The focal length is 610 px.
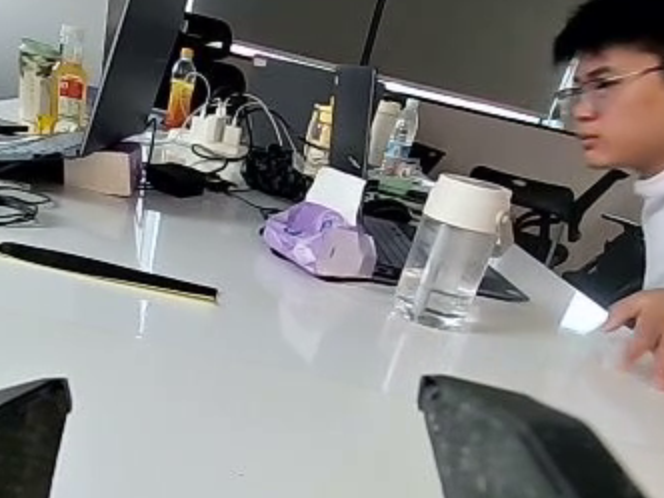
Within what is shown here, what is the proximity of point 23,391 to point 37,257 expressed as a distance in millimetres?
534

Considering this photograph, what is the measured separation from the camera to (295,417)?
408mm

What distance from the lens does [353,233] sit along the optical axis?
0.726m

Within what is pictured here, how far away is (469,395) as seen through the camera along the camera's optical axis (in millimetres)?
87

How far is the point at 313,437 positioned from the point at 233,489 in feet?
0.279

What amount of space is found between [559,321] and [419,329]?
27.3cm

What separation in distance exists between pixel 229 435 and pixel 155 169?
666mm

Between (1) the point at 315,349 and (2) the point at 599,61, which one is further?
(2) the point at 599,61

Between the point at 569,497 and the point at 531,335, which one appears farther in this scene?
the point at 531,335

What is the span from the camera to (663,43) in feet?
2.908

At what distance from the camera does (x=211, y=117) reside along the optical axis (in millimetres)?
1366

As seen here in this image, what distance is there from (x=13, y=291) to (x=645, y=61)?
0.823m

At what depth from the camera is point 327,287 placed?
0.713 meters

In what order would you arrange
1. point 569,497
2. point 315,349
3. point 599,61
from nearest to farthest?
point 569,497 < point 315,349 < point 599,61

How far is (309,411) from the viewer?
420 mm

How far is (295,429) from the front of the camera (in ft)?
1.281

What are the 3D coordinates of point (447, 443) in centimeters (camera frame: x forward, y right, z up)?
(9.1, 1.8, -3.0)

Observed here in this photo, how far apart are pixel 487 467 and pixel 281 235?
688 mm

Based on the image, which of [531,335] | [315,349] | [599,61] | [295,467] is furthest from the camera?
[599,61]

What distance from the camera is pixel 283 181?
110.4 cm

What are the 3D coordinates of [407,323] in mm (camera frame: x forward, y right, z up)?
(658, 80, -80)

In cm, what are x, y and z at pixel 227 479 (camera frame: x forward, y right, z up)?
(32.1, -5.8, -12.8)

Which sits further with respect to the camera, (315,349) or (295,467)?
(315,349)
